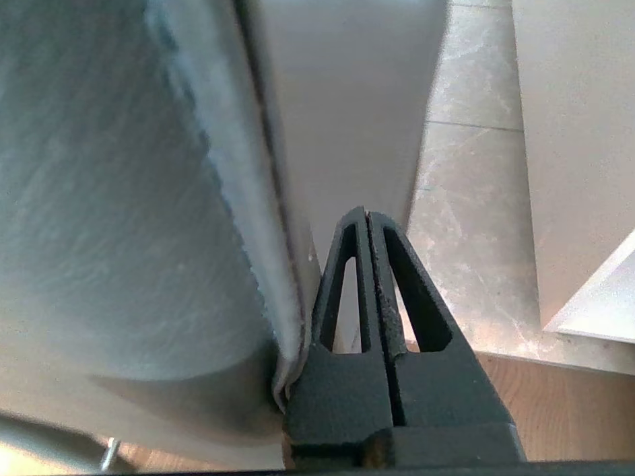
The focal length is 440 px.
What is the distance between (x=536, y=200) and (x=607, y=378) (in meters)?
0.37

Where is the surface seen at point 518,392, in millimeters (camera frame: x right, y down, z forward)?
(343, 265, 725)

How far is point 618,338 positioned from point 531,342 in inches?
5.93

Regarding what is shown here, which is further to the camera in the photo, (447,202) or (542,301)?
(447,202)

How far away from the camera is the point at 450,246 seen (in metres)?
0.90

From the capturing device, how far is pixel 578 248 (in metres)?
0.66

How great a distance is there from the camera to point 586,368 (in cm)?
73.8

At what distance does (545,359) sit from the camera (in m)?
0.75

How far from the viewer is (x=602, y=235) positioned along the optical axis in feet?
1.90

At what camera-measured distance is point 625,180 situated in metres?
0.55

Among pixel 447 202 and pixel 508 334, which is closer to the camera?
pixel 508 334

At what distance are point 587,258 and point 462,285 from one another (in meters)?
0.26

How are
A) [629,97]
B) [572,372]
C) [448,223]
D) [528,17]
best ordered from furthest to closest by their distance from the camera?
[528,17] > [448,223] > [572,372] > [629,97]

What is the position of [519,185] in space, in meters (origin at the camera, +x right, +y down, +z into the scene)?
(0.461, -0.120, 0.970)

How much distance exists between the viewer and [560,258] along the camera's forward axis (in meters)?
0.72

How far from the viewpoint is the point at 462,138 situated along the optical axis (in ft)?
3.51

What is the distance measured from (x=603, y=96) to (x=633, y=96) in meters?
0.11

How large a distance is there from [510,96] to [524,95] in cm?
3.3

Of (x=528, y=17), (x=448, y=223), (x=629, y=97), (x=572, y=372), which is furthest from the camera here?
(x=528, y=17)

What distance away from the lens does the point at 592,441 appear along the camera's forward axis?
676mm

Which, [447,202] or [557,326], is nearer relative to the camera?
[557,326]

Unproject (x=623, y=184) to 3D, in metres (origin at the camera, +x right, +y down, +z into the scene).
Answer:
(0.402, -0.070, 0.551)

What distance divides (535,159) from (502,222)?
6.82 inches
